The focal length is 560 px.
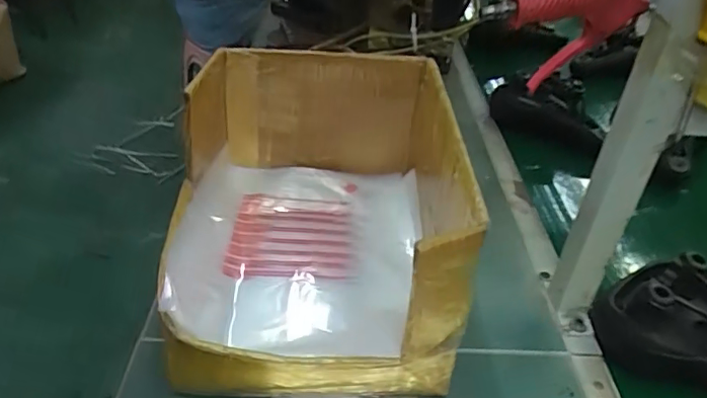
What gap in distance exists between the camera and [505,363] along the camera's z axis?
2.137 feet

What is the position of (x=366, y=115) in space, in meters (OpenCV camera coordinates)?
(0.019, -0.123, 0.838)

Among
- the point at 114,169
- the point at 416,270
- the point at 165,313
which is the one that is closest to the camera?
the point at 416,270

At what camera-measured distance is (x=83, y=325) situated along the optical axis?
4.943 ft

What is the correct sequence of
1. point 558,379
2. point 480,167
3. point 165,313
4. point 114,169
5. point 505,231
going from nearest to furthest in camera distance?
point 165,313 → point 558,379 → point 505,231 → point 480,167 → point 114,169

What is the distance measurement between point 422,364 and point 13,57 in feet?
6.65

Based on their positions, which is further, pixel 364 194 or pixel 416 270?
pixel 364 194

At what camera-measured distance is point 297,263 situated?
728 mm

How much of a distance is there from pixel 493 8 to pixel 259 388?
0.42 m

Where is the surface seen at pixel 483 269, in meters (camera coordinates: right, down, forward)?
(0.185, 0.101, 0.796)

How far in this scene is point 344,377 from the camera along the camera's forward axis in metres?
0.55

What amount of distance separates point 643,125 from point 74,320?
4.871ft

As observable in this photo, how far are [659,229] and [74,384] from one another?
1.36m

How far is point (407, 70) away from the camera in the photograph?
0.78m

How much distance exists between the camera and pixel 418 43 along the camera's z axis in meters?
1.13

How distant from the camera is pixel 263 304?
0.65 m

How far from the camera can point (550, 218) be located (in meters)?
0.88

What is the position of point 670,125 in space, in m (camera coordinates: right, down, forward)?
(0.294, -0.068, 0.523)

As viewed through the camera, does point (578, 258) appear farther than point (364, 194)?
No

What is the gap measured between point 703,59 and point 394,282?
1.304 feet

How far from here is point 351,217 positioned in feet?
2.65

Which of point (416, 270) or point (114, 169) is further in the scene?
point (114, 169)

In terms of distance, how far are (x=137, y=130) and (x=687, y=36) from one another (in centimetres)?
207.8
